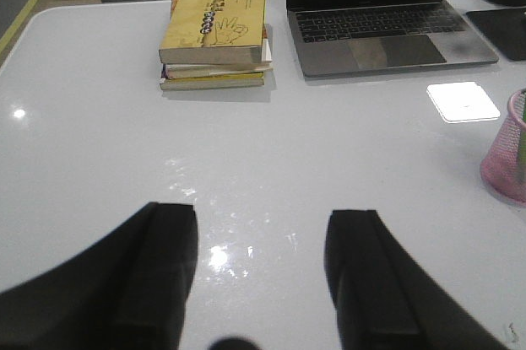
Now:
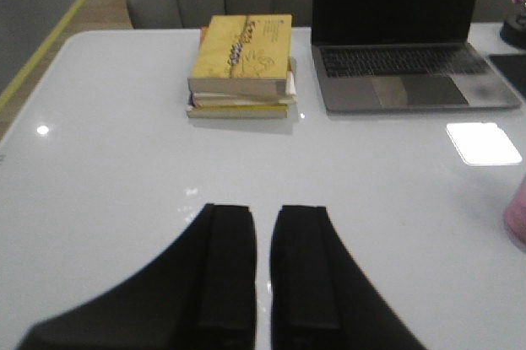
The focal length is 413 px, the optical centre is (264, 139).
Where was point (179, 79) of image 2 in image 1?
[151, 52]
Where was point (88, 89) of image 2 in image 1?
[56, 67]
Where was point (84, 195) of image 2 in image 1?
[58, 174]
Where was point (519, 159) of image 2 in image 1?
[497, 114]
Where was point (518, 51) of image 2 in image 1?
[495, 6]
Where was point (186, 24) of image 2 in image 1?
out of view
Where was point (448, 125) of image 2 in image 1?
[429, 86]
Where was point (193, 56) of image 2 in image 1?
[165, 27]
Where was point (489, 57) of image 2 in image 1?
[466, 14]
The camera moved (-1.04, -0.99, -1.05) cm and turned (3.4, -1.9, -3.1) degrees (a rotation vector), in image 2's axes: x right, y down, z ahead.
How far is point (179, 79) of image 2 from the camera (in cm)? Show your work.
Same point in image 1: (151, 52)
Lens distortion: small
Without the rotation = (151, 52) rotated by (-3.4, 1.9, 3.1) degrees = (171, 72)
Disparity in x = 171 − 179 = -8 px, too small to triangulate
Estimated depth ≈ 71.8 cm
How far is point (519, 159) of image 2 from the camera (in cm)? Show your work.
Same point in image 1: (497, 114)
Lens distortion: small
Without the rotation = (497, 114) rotated by (-3.4, 1.9, 3.1) degrees = (516, 152)
Disparity in y = 152 − 159 = -7 px, too small to triangulate
Estimated depth ≈ 56.2 cm
